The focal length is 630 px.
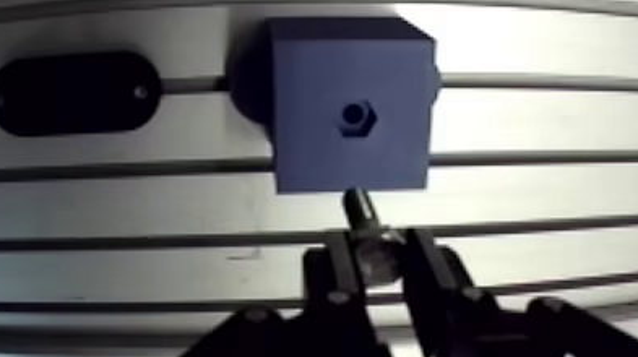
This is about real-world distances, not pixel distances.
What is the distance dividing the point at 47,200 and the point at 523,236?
1.023ft

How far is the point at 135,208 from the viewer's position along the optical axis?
0.370 metres

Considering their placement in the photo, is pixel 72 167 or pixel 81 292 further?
pixel 81 292

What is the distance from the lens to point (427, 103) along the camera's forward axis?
11.37 inches

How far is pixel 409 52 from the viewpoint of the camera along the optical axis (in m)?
0.279

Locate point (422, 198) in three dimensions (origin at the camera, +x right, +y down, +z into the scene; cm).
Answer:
(6.5, 1.3, 38.8)

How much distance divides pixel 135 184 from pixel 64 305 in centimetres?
11.0

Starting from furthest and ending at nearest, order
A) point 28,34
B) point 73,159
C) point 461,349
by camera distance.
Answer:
point 73,159 > point 28,34 > point 461,349

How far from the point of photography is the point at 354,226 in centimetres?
19.4

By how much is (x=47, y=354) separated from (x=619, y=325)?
16.77 inches

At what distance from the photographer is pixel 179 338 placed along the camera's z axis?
1.347ft

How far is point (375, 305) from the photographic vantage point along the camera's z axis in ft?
1.375

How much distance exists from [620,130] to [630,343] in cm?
30.6

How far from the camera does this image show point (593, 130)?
1.250 feet

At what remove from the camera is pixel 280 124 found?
286mm

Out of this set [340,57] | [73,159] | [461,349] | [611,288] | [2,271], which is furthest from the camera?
[611,288]

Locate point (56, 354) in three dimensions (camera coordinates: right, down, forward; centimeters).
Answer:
(-18.1, 12.3, 39.3)

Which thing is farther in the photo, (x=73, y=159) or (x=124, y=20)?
(x=73, y=159)

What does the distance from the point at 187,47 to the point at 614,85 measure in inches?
10.67

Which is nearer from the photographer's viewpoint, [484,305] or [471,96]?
[484,305]

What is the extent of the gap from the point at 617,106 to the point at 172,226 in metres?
0.298

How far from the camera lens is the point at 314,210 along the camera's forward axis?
1.258 feet

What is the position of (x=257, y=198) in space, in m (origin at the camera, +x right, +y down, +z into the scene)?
(-0.037, 0.012, 0.376)
